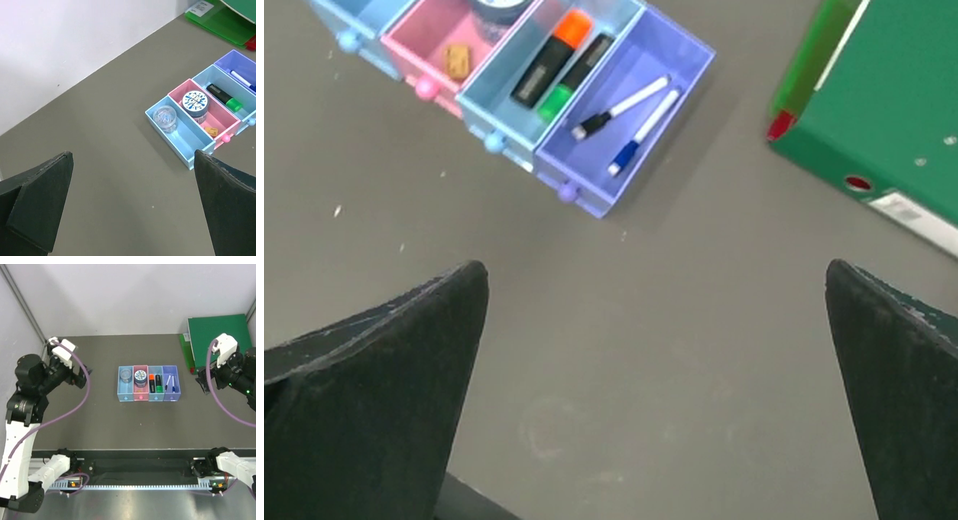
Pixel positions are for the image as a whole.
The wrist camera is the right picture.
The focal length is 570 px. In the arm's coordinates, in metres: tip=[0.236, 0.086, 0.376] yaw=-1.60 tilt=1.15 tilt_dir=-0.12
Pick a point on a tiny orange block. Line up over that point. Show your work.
Tiny orange block: pixel (458, 61)
Spot straight below the gripper: (570, 325)
Gap right in the image ≈ -0.116 m
Gap up in the image ≈ 0.234 m
Image right, in the arm's axes = (cos(yaw), sin(yaw)) = (cos(-1.60), sin(-1.60)) = (-0.029, -1.000)
Image up, in the arm's axes = (-sin(yaw), cos(yaw)) = (1.000, -0.029)
Move = gap right × image right + gap up × image up = -0.116 × (-0.029, -1.000) + 0.234 × (1.000, -0.029) = (0.237, 0.109) m
Target = tip + move = (0.236, 0.086) + (0.237, 0.109) = (0.473, 0.195) m
Distance to move = √(0.237² + 0.109²) = 0.261 m
Lined up to begin with (within 0.02 m)? 0.261 ≥ 0.02, so no
